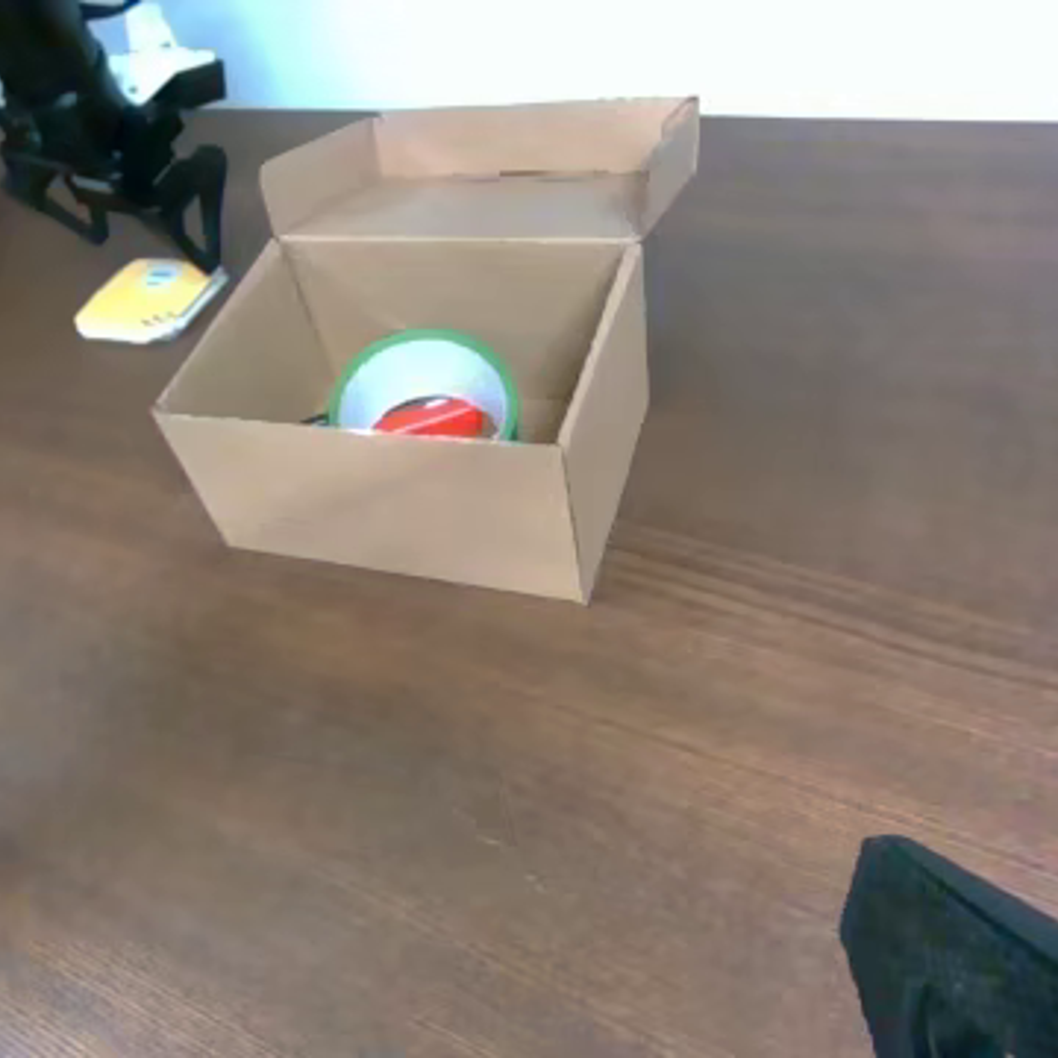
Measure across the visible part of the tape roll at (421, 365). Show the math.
Real size ≈ 8.5 cm
Edge pixels: (342, 375), (515, 388)
Size in pixels = √((515 − 342)² + (388 − 375)²) = 173 px
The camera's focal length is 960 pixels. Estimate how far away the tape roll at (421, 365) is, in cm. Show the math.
Depth = focal length × real size ÷ size in pixels = 960 × 8.5 ÷ 173 = 47.2 cm
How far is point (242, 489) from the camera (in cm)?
46.2
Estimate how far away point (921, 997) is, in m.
0.082
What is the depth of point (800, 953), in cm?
31.7
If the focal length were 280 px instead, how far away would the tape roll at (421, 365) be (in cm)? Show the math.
Depth = focal length × real size ÷ size in pixels = 280 × 8.5 ÷ 173 = 13.8 cm
